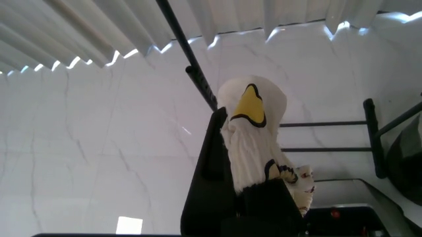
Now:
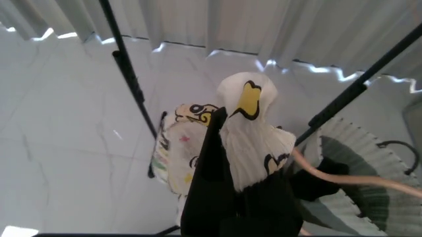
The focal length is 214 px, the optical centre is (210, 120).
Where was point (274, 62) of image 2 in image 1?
[347, 24]
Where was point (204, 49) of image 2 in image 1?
[260, 30]
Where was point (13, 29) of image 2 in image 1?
[91, 61]
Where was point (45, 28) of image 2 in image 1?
[113, 52]
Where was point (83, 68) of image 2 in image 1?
[150, 80]
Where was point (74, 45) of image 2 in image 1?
[138, 61]
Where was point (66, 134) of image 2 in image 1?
[150, 144]
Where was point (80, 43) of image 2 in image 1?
[142, 57]
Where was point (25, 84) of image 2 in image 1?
[109, 105]
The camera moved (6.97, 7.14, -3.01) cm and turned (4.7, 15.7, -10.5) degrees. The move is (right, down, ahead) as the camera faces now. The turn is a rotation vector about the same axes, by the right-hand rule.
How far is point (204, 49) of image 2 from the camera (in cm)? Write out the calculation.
In image 1: (260, 30)
Lens distortion: small
Without the rotation = (260, 30) rotated by (-4.7, -15.7, 10.5) degrees = (213, 57)
Shift in x = 213 - 204 = 9 px, too small to triangulate
Depth ≈ 156.5 cm
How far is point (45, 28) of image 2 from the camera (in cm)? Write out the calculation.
In image 1: (113, 52)
Lens distortion: small
Without the rotation = (113, 52) rotated by (-4.7, -15.7, 10.5) degrees = (51, 36)
Shift in y = 36 - 28 = 8 px, too small to triangulate
Depth ≈ 150.5 cm
